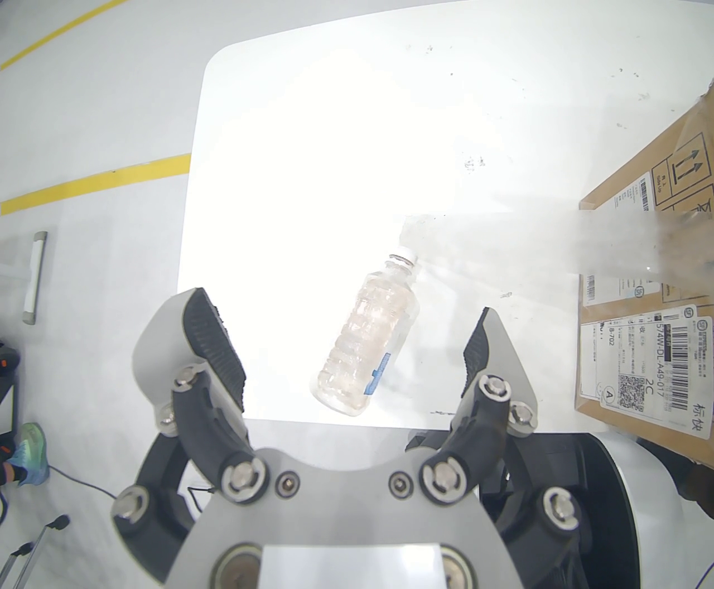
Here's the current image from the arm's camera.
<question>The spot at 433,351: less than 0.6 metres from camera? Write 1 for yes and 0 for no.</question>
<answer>1</answer>
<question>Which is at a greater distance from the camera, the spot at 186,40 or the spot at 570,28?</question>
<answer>spot at 186,40</answer>
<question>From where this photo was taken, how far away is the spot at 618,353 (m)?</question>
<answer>0.206</answer>
